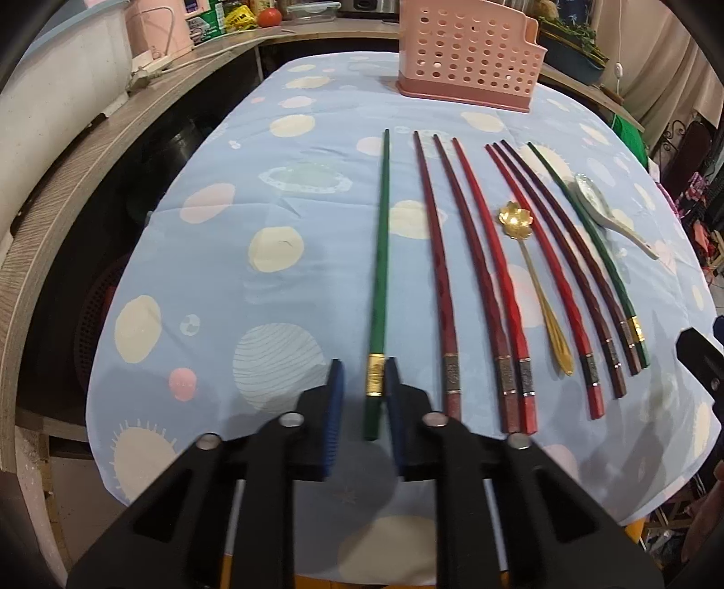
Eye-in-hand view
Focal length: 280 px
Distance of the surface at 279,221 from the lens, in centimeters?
17.2 cm.
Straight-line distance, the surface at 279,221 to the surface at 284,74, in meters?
0.354 m.
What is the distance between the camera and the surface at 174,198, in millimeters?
190 mm.
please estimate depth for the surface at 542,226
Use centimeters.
17.3 cm.
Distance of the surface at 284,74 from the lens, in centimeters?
33.2 cm.
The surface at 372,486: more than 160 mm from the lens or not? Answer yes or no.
No.
